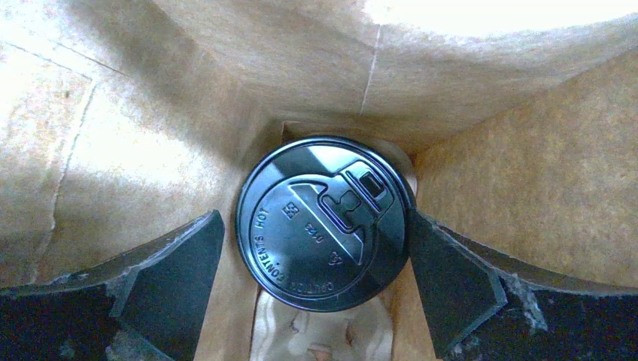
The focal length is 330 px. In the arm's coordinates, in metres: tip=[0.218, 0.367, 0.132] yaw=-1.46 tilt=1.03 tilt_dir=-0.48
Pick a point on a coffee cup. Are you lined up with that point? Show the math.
Coffee cup: pixel (323, 226)
Spot straight below the gripper: (308, 216)
Offset right in the image: about 0.006 m
Offset up in the image: about -0.005 m
Image right, in the arm's axes = (cos(yaw), sin(yaw)) = (cos(-1.46), sin(-1.46)) = (0.111, -0.994)
Image up, in the arm's axes = (-sin(yaw), cos(yaw)) = (0.994, 0.111)
Move = offset right * image right + offset up * image up = 0.006 * (0.111, -0.994) + (-0.005) * (0.994, 0.111) = (-0.004, -0.007) m
Target = tip + move = (0.218, 0.367) + (-0.004, -0.007) = (0.214, 0.360) m
Distance to move = sqrt((-0.004)^2 + (-0.007)^2) = 0.008 m
Lined up (within 0.02 m)? 0.008 < 0.02, so yes
